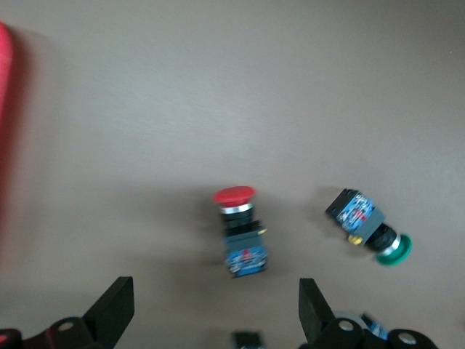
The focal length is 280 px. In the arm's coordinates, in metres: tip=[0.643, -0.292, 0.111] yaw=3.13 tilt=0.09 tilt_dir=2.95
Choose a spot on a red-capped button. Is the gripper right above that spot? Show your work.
Red-capped button: pixel (235, 196)
Spot straight below the gripper: (214, 228)
Gap right in the picture ≈ 0.019 m
Gap up in the picture ≈ 0.035 m
Picture right, in the arm's axes = (cos(yaw), sin(yaw)) = (cos(3.13), sin(3.13)) = (-1.000, 0.012)
Picture up, in the arm's axes = (-sin(yaw), cos(yaw)) = (-0.012, -1.000)
Move = gap right × picture right + gap up × picture up = 0.019 × (-1.000, 0.012) + 0.035 × (-0.012, -1.000) = (-0.019, -0.035) m
Goal = tip + move = (0.643, -0.292) + (-0.019, -0.035) = (0.624, -0.327) m
Distance to move = √((-0.019)² + (-0.035)²) = 0.040 m
Lined up (within 0.02 m)? 0.040 ≥ 0.02, so no
